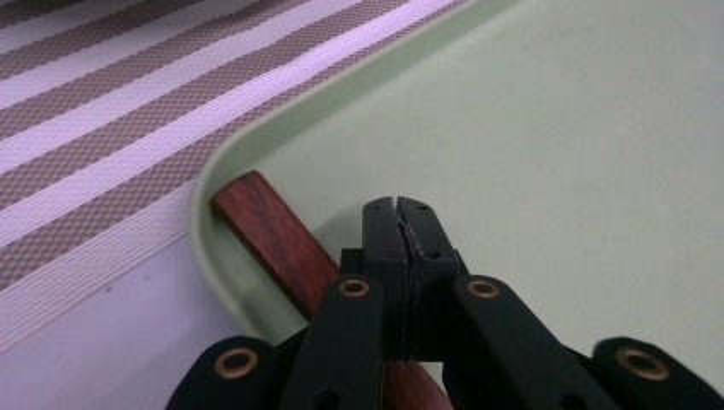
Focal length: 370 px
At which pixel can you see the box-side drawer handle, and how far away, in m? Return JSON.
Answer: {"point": null, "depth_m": null}
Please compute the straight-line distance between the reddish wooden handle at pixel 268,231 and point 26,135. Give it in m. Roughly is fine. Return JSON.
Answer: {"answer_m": 0.08}
